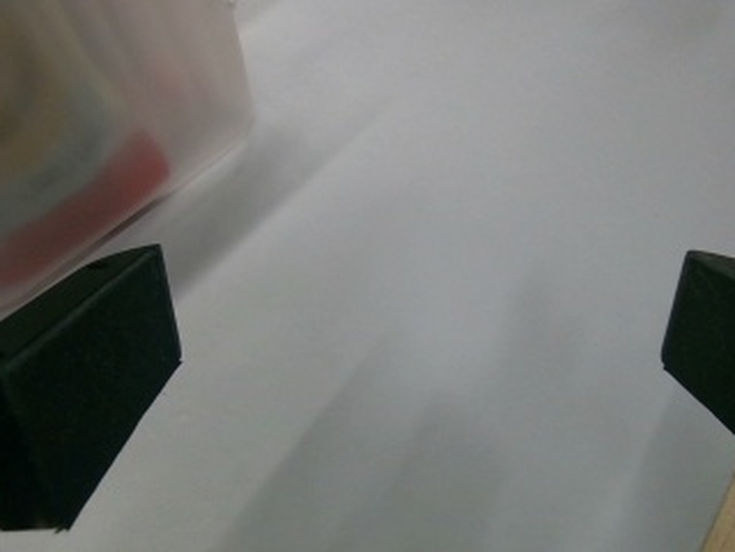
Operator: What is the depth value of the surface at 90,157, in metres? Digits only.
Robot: 0.155
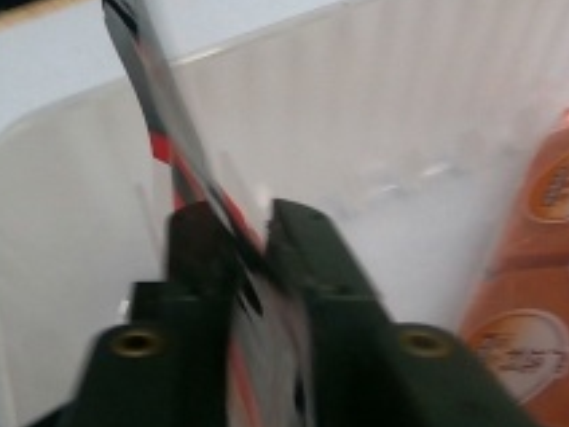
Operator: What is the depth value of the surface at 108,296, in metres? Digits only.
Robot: 0.202
